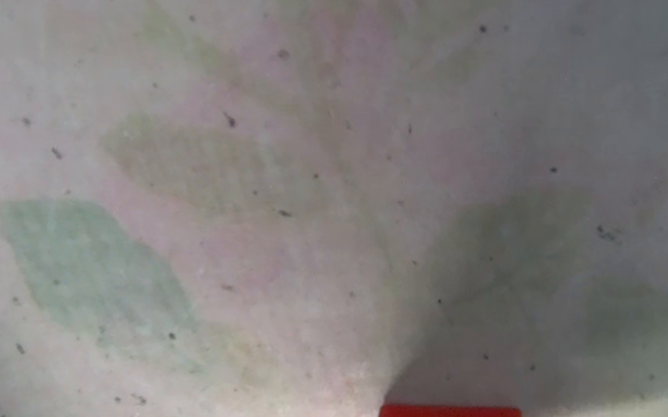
camera depth of point [113, 269] = 12 cm
point [421, 199] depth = 10 cm
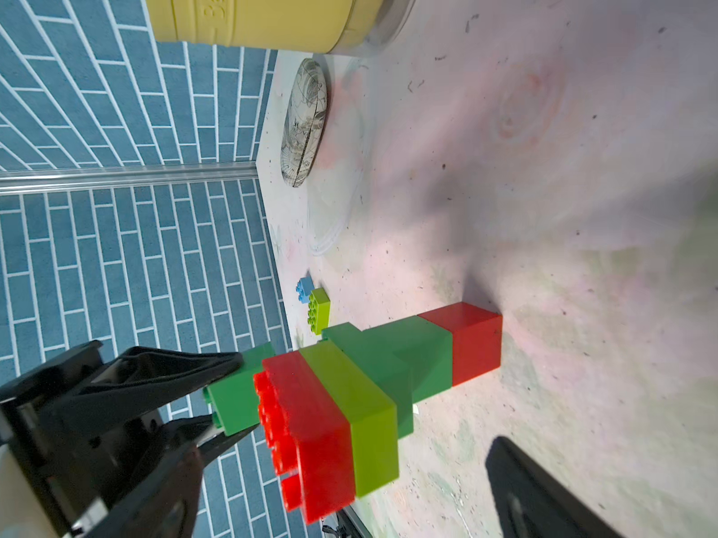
camera depth of the loose lime brick at [319, 310] = 45 cm
the green brick at [234, 400] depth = 16 cm
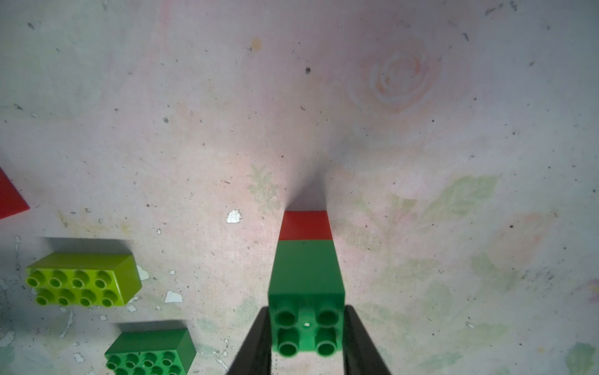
camera depth of point [70, 322] = 20 cm
the green brick at [306, 276] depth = 9 cm
